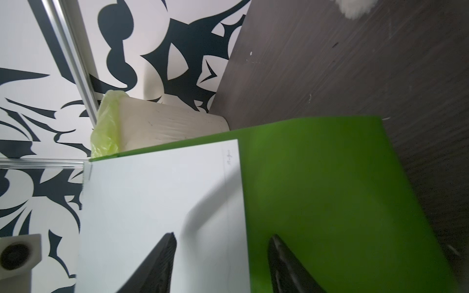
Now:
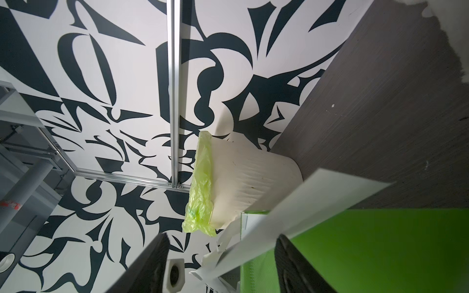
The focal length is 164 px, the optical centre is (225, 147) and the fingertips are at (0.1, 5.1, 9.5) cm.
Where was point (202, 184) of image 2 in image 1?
[104, 149]
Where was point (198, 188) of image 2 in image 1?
[99, 154]
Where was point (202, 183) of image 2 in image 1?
[104, 148]
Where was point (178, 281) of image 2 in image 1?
[26, 259]
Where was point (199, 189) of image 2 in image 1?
[101, 155]
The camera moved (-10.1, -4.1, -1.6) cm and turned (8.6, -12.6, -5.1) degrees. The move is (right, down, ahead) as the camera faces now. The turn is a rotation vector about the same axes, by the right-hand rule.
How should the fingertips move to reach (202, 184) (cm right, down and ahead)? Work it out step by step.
Match in image 1: (104, 149)
Lens distortion: small
With the camera's turn undone = (104, 149) rotated by (-8.6, 12.6, 5.1) degrees = (151, 164)
Disparity in x = 151 - 202 = -51 px
Pixels from centre = 151 - 225 = -74 px
Depth = (focal length * move right - pixels from centre * move ahead) / disparity = (164 * (-10.1) - (-74) * (-1.6)) / (-51) = (-1656.4 - 118.4) / (-51) = -1774.8 / (-51) = 34.8 cm
Right of the camera ~ -5.1 cm
Down from the camera ~ 7.2 cm
Offset = (right, down, depth) - fingertips = (-5.1, 7.2, 34.8) - (0.1, 5.1, 9.5) = (-5.2, 2.1, 25.3) cm
Between the fingers? no
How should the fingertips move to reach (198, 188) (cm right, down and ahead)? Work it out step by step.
Match in image 1: (99, 154)
Lens distortion: small
With the camera's turn undone = (99, 154) rotated by (-8.6, 12.6, 5.1) degrees = (147, 168)
Disparity in x = 147 - 198 = -51 px
Pixels from centre = 147 - 225 = -78 px
Depth = (focal length * move right - pixels from centre * move ahead) / disparity = (164 * (-10.1) - (-78) * (-1.6)) / (-51) = (-1656.4 - 124.8) / (-51) = -1781.2 / (-51) = 34.9 cm
Right of the camera ~ -5.8 cm
Down from the camera ~ 8.0 cm
Offset = (right, down, depth) - fingertips = (-5.8, 8.0, 34.9) - (0.1, 5.1, 9.5) = (-5.9, 2.9, 25.4) cm
Between the fingers? no
